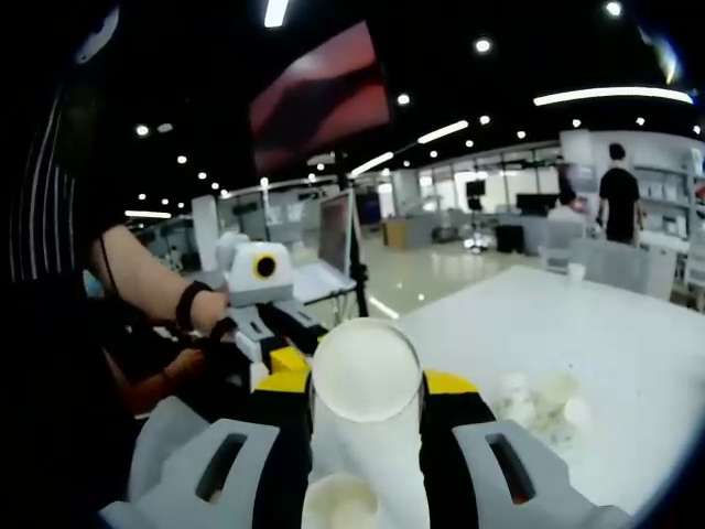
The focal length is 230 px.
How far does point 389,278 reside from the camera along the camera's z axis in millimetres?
3722

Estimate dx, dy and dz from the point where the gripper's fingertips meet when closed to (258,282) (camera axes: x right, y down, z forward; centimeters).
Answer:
(-12.2, -4.0, 9.7)

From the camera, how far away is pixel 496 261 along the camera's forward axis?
3.666 m

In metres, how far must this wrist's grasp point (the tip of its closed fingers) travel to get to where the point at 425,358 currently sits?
0.417

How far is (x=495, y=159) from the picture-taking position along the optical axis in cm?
447.5

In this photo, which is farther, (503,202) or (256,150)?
(503,202)

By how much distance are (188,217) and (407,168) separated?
5628 mm

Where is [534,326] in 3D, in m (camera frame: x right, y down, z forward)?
(0.464, 0.160, 0.502)

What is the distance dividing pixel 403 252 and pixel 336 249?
4.542 m

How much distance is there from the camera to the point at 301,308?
25.4 centimetres

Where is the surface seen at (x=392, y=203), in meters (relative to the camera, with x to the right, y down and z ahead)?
(0.669, -1.568, 5.486)

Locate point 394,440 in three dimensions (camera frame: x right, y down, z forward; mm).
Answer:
(47, 272, 295)

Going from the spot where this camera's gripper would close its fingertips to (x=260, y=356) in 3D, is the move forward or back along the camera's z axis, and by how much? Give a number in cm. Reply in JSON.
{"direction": "forward", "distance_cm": 5.6}

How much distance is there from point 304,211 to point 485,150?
15.056ft

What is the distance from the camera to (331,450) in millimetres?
285

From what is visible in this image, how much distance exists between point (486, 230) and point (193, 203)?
22.381 ft

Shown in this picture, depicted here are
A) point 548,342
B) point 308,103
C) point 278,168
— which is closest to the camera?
point 548,342

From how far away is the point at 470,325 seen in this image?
0.593 meters

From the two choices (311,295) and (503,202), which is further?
(503,202)

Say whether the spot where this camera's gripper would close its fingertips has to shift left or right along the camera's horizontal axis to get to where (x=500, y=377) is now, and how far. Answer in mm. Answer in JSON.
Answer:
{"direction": "right", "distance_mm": 260}

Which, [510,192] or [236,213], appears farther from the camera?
[236,213]

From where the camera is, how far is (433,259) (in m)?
4.347

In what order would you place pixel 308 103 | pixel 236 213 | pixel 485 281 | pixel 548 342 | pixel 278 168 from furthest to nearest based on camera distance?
pixel 236 213 → pixel 485 281 → pixel 278 168 → pixel 308 103 → pixel 548 342

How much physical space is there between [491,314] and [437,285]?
2580mm

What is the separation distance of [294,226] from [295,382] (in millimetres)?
5486

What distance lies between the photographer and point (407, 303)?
2767 millimetres

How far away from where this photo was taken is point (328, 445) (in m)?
0.295
